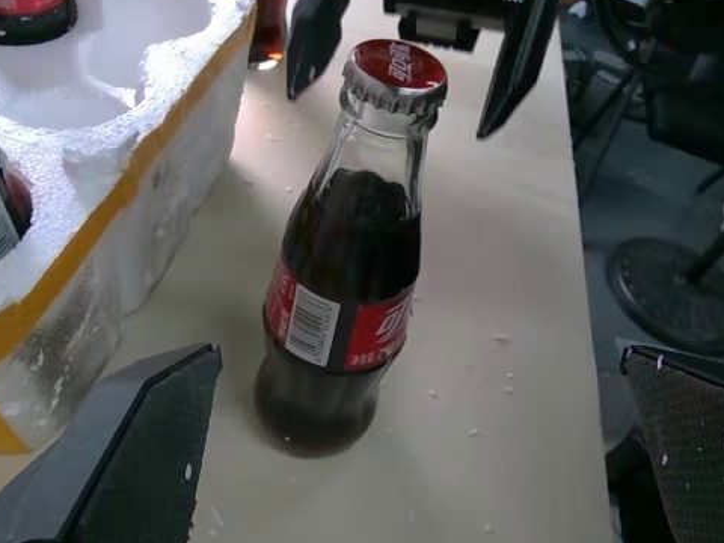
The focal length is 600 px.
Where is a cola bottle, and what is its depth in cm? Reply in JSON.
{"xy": [346, 272], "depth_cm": 18.3}
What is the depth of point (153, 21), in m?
0.307
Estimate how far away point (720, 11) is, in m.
0.313
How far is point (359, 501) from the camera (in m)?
0.254
